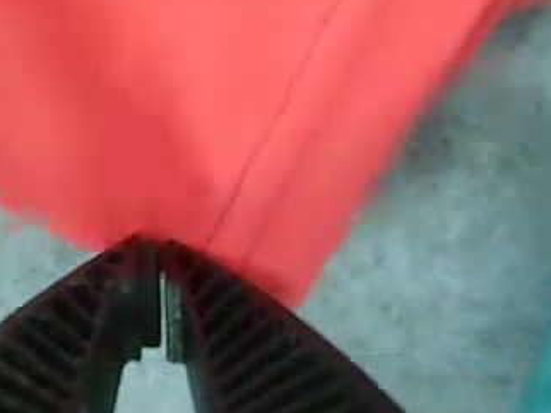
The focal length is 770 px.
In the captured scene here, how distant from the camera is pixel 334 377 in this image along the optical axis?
0.101m

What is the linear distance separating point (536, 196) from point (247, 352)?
0.240ft

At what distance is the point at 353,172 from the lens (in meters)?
0.140

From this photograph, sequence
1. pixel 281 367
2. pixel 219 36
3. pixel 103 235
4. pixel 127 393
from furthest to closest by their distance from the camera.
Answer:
pixel 127 393, pixel 103 235, pixel 219 36, pixel 281 367

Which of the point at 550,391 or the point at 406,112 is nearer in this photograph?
the point at 406,112

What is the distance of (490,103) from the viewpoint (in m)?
0.142

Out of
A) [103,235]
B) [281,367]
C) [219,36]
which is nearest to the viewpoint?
[281,367]

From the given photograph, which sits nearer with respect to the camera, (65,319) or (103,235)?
(65,319)

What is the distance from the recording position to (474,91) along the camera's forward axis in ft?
0.463

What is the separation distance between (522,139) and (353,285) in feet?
0.155

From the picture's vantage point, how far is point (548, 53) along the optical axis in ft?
0.447

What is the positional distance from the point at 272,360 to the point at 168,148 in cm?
5.1

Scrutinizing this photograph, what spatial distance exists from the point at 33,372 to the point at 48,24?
0.064 metres

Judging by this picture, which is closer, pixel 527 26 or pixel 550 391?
pixel 527 26

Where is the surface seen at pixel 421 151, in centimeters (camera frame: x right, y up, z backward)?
(2.7, 1.0, -15.0)

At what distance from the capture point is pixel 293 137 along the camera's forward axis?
0.137m

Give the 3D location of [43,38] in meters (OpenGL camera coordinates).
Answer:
(-0.041, 0.030, -0.134)

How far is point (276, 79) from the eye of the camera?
0.434 feet

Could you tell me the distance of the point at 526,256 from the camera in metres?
0.162

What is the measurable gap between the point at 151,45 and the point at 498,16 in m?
0.058

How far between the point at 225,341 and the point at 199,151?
0.042 meters

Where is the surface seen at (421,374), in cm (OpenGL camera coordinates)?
(3.3, -3.8, -18.5)

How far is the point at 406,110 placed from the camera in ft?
0.437
